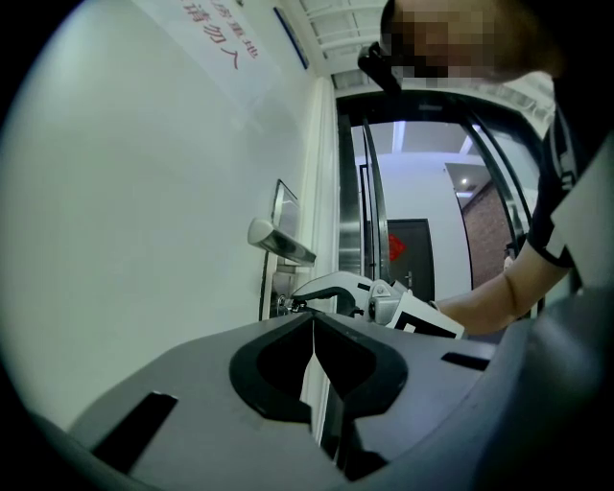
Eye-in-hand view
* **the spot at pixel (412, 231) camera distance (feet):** 12
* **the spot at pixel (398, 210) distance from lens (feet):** 12
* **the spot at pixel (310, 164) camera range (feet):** 1
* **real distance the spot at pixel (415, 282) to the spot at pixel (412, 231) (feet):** 5
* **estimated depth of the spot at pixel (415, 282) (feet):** 12
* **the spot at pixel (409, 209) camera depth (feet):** 11
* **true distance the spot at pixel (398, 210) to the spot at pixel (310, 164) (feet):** 13
